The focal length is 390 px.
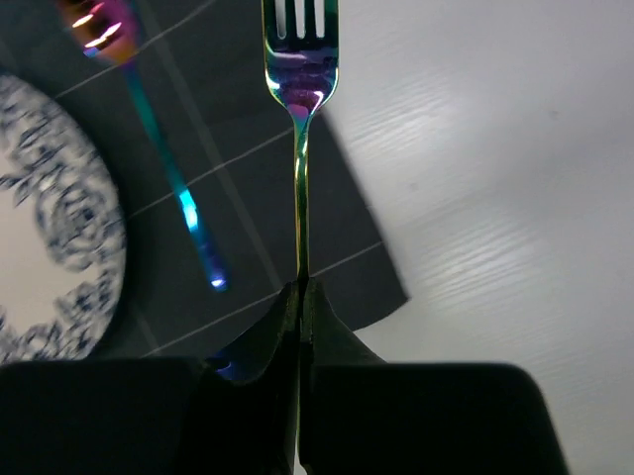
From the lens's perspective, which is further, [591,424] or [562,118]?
[591,424]

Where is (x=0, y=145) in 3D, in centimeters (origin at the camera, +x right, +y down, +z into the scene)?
(-20.7, -6.1, 25.1)

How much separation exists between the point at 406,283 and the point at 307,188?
0.282 ft

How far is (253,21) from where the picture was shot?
0.761ft

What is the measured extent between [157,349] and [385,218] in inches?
7.01

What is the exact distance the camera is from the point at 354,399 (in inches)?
1.26

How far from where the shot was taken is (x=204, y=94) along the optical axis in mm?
241

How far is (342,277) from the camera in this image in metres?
0.249

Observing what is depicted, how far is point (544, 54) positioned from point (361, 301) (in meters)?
0.181

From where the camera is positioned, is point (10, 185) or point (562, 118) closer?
point (562, 118)

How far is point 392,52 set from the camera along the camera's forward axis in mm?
231

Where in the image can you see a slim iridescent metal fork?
[300, 148]

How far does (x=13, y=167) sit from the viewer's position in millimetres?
252

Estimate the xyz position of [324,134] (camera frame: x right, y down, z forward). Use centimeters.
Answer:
(0.3, -6.5, 23.8)

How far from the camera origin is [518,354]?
247 mm

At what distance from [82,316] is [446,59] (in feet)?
0.925

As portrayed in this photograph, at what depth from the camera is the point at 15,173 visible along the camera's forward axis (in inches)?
9.95
